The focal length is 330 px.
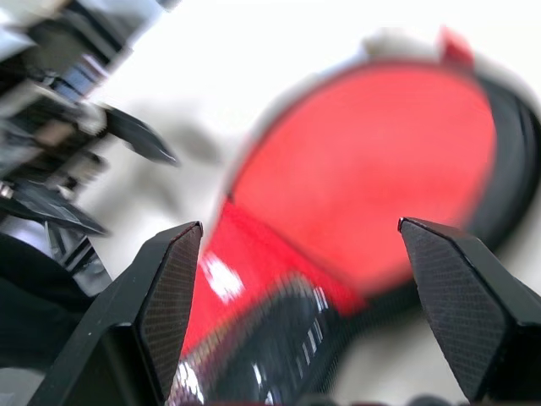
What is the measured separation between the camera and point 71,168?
224 mm

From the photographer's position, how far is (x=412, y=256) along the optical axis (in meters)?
0.098

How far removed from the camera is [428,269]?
8.8cm

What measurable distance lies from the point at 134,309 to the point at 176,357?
0.023m

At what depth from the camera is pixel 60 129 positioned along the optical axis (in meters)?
0.211

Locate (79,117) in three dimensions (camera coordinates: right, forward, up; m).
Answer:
(-0.124, 0.220, 0.057)

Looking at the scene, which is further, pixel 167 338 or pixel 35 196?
pixel 35 196

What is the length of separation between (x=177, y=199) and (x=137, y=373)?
0.854ft

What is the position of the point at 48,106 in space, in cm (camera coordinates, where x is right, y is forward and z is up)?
(-13.3, 20.2, 6.0)

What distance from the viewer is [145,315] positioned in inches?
2.38

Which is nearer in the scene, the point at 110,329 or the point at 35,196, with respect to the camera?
the point at 110,329

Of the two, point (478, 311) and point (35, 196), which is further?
point (35, 196)

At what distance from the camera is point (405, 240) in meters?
0.103

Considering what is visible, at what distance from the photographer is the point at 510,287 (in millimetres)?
64

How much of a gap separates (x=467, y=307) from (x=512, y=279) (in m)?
0.010

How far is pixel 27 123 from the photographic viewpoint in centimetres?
19.5

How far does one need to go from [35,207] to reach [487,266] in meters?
0.235

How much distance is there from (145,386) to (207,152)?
0.281m

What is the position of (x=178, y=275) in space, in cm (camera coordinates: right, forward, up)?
(-2.1, 7.9, -1.7)

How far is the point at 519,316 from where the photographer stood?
58 mm

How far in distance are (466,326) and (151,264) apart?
0.224 feet
